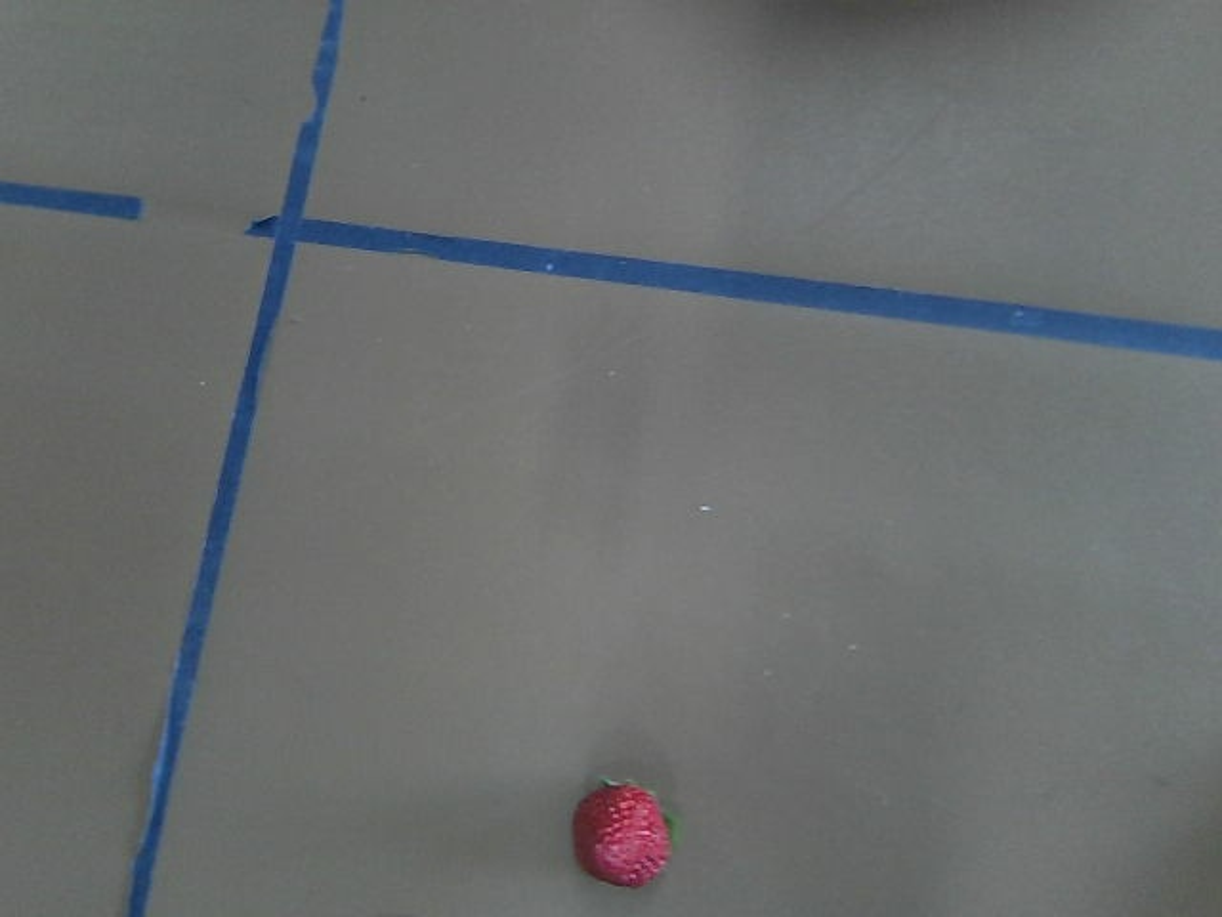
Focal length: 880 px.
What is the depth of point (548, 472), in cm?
32.4
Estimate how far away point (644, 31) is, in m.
0.335
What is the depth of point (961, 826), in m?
0.281
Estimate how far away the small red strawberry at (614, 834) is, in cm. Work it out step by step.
Real size ≈ 3.1 cm
Edge pixels: (573, 834), (669, 834)
Size in pixels = 669 - 573 = 96 px
Depth = focal length · real size / size in pixels = 880 · 3.1 / 96 = 28.4 cm
